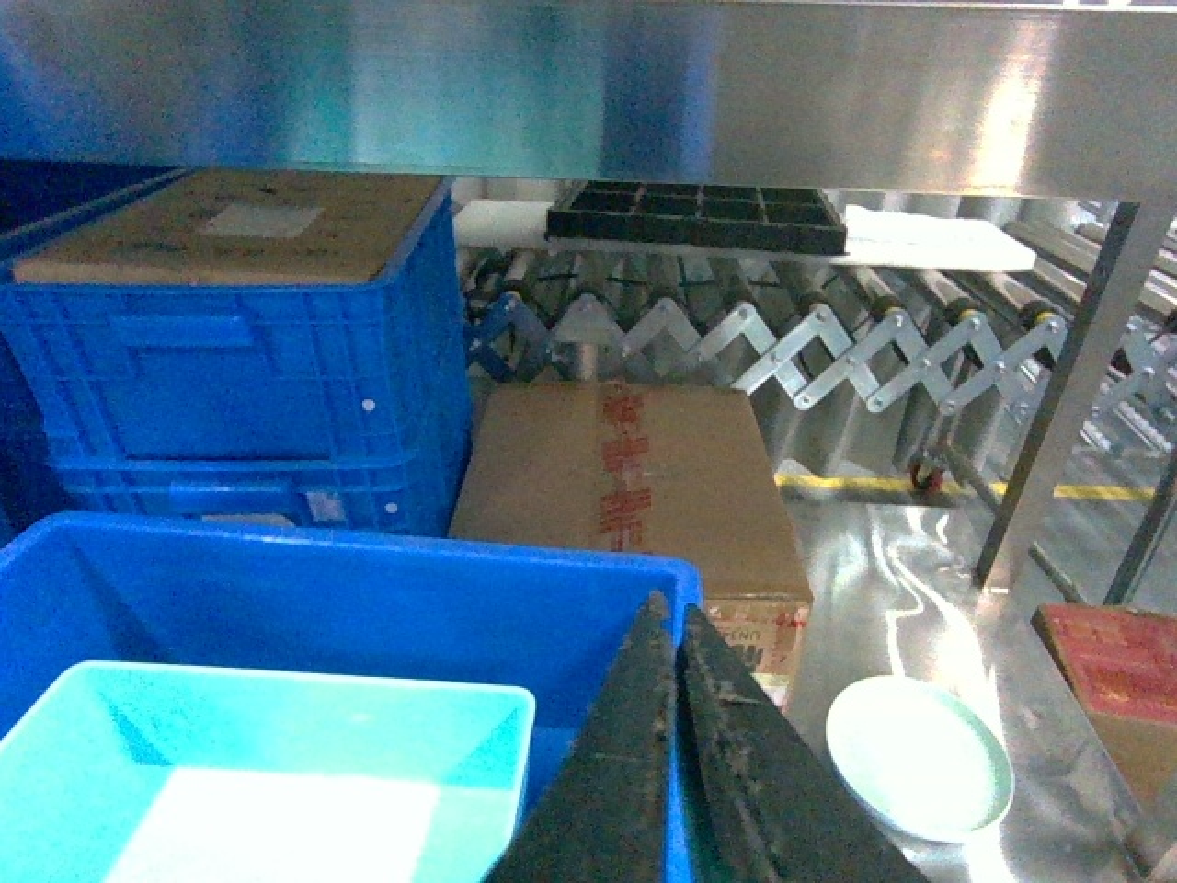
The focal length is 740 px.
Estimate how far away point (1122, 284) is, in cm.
77.6
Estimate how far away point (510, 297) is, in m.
1.100
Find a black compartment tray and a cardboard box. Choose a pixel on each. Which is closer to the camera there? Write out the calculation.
Black compartment tray: at (697, 217), depth ≈ 116.6 cm
Cardboard box: at (626, 479), depth ≈ 89.2 cm
Compare the depths: 89.2 < 116.6
Closer: cardboard box
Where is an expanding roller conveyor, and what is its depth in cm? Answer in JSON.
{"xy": [826, 343], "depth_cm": 108.9}
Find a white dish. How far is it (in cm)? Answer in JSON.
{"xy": [918, 755], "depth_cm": 78.0}
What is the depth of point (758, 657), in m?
0.776
